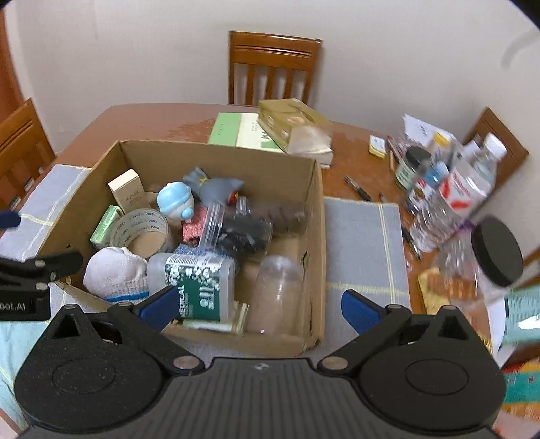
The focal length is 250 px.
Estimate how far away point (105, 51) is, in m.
0.87
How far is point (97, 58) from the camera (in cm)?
89.5
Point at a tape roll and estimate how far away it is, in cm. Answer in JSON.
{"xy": [145, 230], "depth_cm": 33.2}
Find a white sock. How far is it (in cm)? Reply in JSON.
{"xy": [113, 270], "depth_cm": 21.2}
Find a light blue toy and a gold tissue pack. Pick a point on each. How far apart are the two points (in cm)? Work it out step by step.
Light blue toy: pixel (176, 201), depth ≈ 28.2 cm
Gold tissue pack: pixel (294, 123), depth ≈ 39.0 cm
Gap across the image ≈ 21.1 cm
Depth gap = 39.0 - 28.2 = 10.8 cm
Total distance = √(gap across the image² + depth gap²) = √(21.1² + 10.8²) = 23.7 cm
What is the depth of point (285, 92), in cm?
97.4
